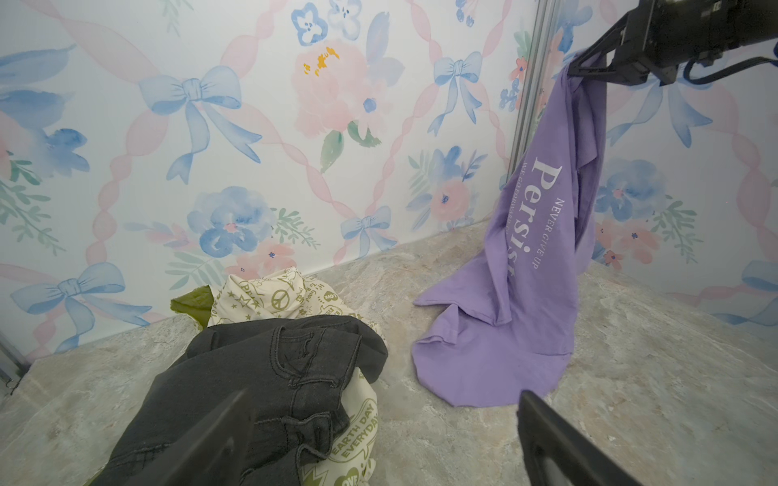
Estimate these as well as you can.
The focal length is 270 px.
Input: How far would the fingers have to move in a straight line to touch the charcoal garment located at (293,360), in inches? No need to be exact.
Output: 11 in
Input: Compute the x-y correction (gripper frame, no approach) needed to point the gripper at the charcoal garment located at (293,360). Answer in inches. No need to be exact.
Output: Left by 4 in / down by 7 in
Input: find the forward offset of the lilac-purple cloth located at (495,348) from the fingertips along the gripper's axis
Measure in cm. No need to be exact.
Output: 27 cm
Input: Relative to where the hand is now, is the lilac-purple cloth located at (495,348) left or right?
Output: Right
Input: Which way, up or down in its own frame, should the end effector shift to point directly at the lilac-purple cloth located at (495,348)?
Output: Down
